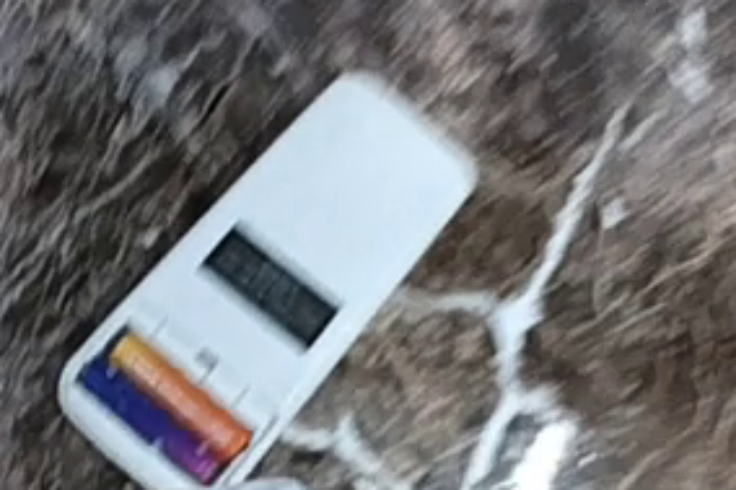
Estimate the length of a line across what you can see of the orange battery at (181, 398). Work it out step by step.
True size ≈ 4.2 cm
Edge pixels: (117, 343), (241, 449)
Size in pixels = √((241 − 117)² + (449 − 343)²) = 163 px
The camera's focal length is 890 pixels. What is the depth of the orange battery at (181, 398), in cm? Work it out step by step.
Depth = focal length × true size ÷ size in pixels = 890 × 4.2 ÷ 163 = 22.9 cm
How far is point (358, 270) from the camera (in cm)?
24.7
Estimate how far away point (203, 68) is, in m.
0.274
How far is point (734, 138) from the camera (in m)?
0.329
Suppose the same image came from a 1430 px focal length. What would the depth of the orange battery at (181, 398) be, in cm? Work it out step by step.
Depth = focal length × true size ÷ size in pixels = 1430 × 4.2 ÷ 163 = 36.8 cm
